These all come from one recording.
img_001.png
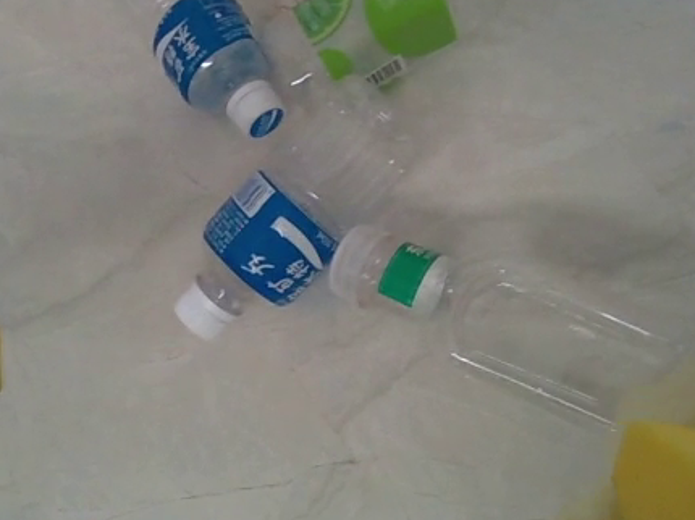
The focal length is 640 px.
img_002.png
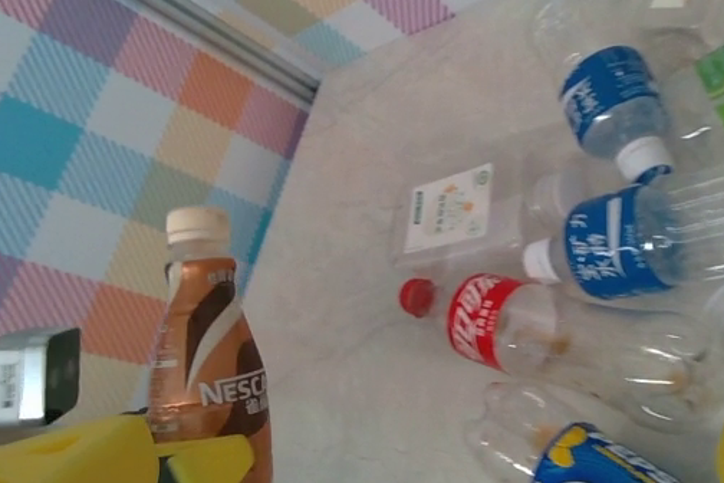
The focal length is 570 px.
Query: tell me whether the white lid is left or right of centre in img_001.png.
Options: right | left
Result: left
